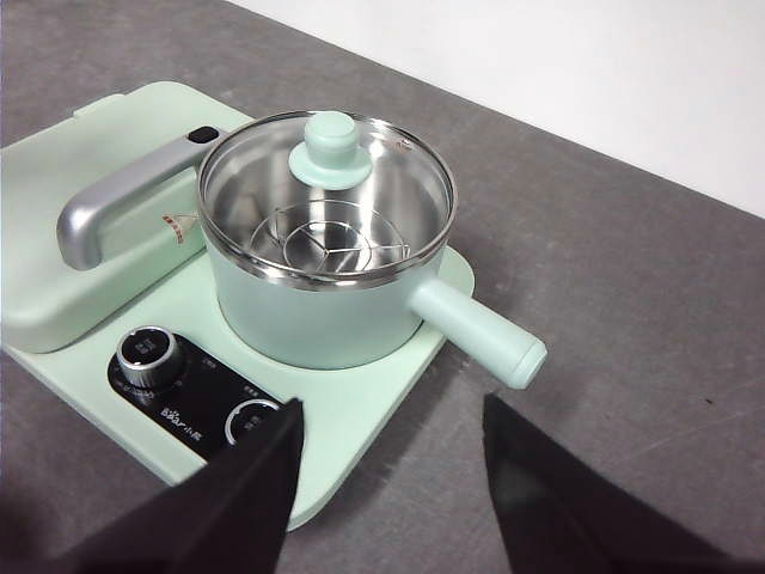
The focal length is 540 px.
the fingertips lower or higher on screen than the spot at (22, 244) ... lower
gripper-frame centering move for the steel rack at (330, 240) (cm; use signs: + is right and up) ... -4.3, -3.5
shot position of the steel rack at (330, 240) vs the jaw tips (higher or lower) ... higher
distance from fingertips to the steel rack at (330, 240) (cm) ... 26.3
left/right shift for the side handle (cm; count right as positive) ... 4.8
